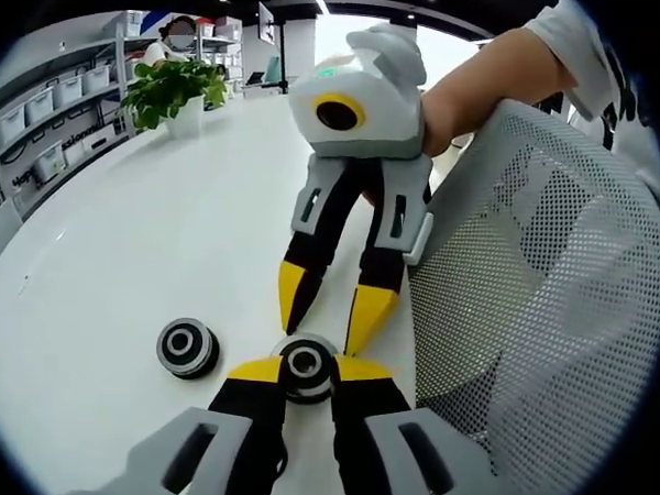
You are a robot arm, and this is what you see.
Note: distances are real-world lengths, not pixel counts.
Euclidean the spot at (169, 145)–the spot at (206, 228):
0.522 meters
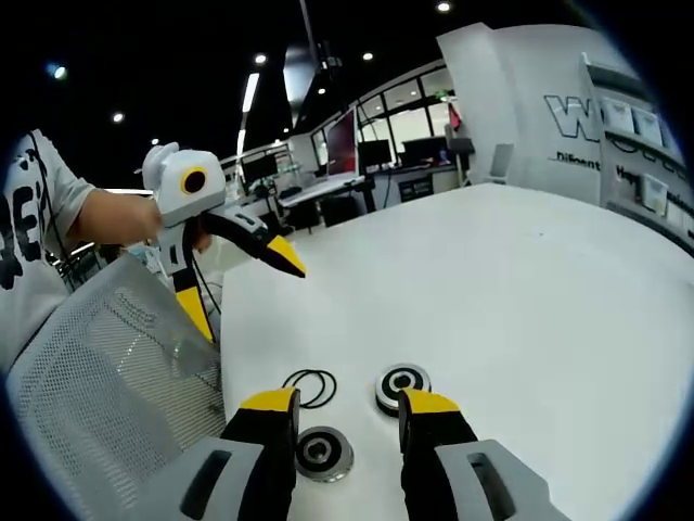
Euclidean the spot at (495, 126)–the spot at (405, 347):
2.360 meters
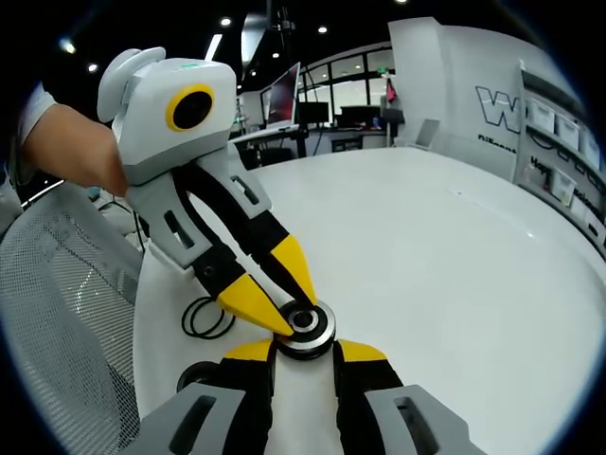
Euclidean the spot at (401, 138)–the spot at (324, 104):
1.104 meters
